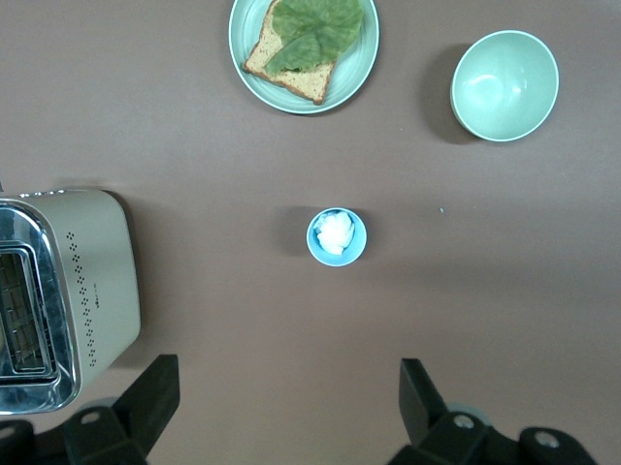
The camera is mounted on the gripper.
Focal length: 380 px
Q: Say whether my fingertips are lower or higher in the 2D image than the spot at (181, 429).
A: Higher.
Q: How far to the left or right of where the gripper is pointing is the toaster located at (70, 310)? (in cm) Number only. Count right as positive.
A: -26.4
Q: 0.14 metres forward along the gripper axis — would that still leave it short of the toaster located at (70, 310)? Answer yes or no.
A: Yes.
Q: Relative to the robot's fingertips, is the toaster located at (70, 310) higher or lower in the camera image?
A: Higher.
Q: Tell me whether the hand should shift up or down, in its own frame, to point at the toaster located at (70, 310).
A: down
